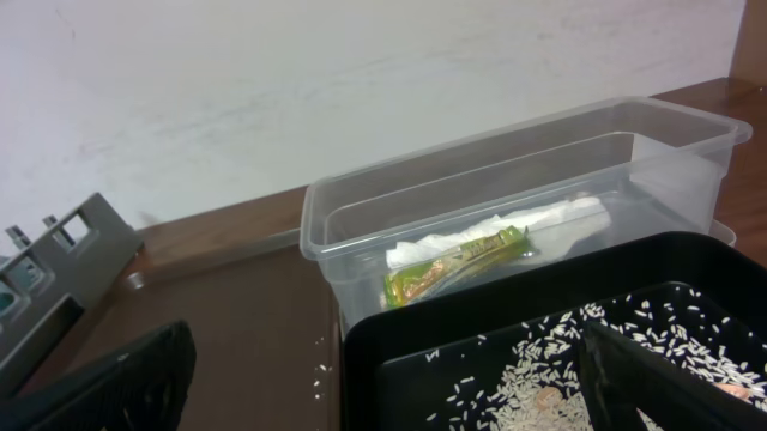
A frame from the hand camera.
- measured fingertip distance to the black tray near (398, 384): 8.0 inches
